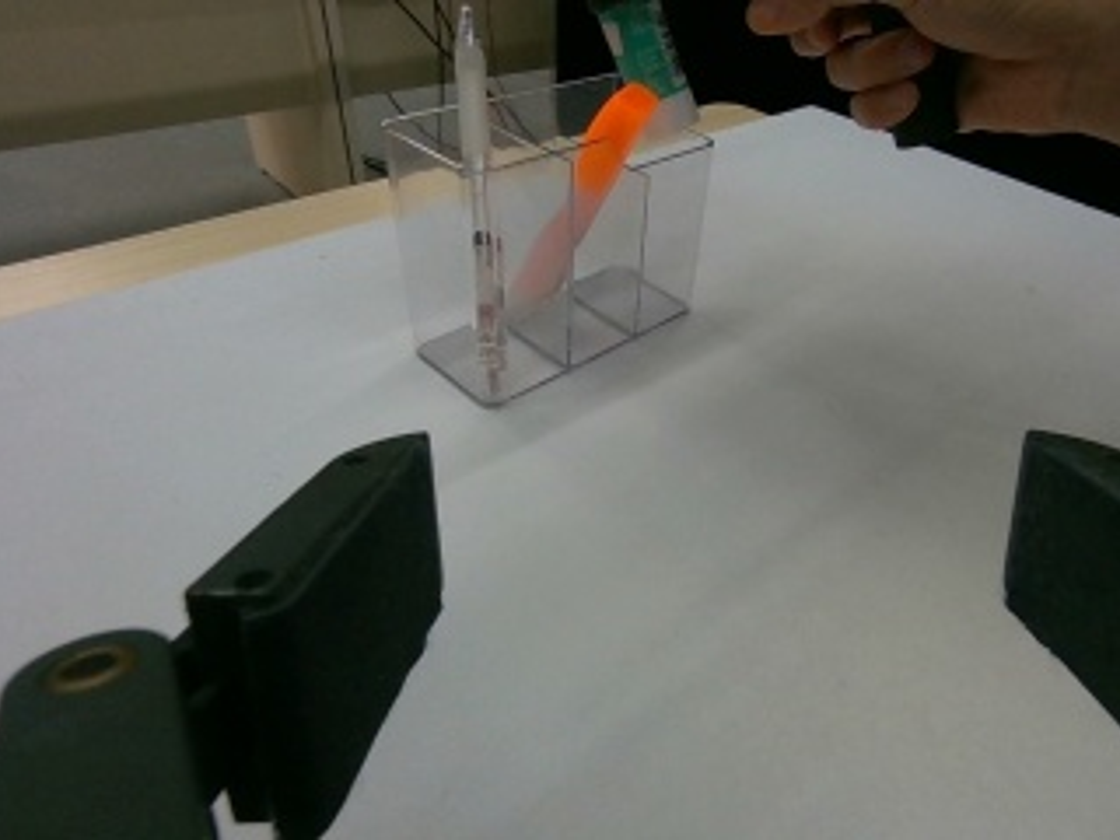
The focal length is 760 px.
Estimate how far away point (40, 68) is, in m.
1.247
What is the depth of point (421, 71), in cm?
166.6
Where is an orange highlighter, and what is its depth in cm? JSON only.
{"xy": [621, 120], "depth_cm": 28.7}
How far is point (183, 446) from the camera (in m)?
0.279
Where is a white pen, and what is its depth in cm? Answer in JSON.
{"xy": [470, 75], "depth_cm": 28.5}
